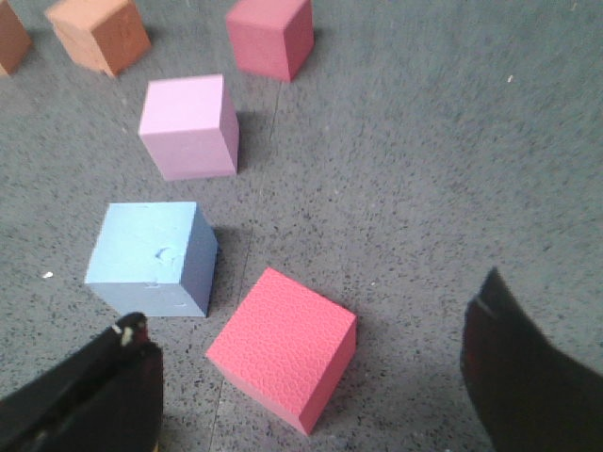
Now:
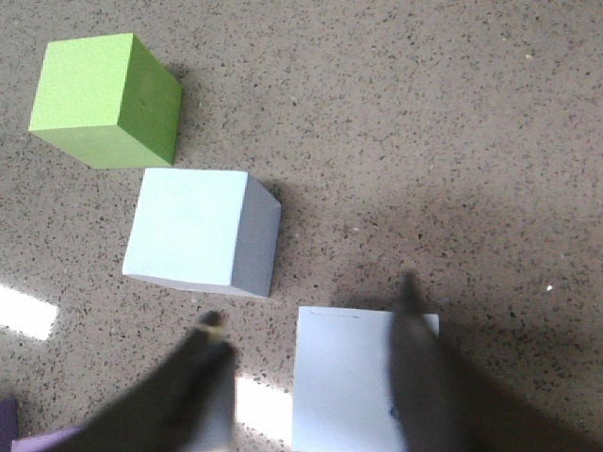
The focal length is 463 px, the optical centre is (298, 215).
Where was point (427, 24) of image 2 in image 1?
[68, 117]
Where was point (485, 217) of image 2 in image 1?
[83, 220]
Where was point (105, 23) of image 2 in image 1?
out of view
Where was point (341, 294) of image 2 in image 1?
out of view
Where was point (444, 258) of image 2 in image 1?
[52, 248]
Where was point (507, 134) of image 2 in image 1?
[105, 171]
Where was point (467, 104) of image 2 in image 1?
[84, 158]
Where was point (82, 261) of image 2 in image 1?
out of view
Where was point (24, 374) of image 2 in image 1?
out of view
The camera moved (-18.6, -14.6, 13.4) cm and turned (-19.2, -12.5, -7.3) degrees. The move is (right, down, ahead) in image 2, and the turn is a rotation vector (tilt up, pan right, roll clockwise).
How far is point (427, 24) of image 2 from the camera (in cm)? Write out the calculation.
In image 1: (68, 117)
Lens distortion: small
Corrected for the turn = (68, 117) rotated by (19.2, 12.5, 7.3) degrees = (185, -74)
Disparity in x = 185 - 427 = -242 px
Pixels from centre = 185 - 298 = -113 px
Depth = (focal length * move right - pixels from centre * move ahead) / disparity = (463 * (-18.6) - (-113) * 13.4) / (-242) = (-8611.8 - (-1514.2)) / (-242) = -7097.6 / (-242) = 29.3 cm
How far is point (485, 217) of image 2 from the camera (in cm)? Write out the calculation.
In image 1: (83, 220)
Lens distortion: small
Corrected for the turn = (83, 220) rotated by (19.2, 12.5, 7.3) degrees = (198, 43)
Disparity in x = 198 - 485 = -287 px
Pixels from centre = 198 - 298 = -100 px
Depth = (focal length * move right - pixels from centre * move ahead) / disparity = (463 * (-18.6) - (-100) * 13.4) / (-287) = (-8611.8 - (-1340)) / (-287) = -7271.8 / (-287) = 25.3 cm
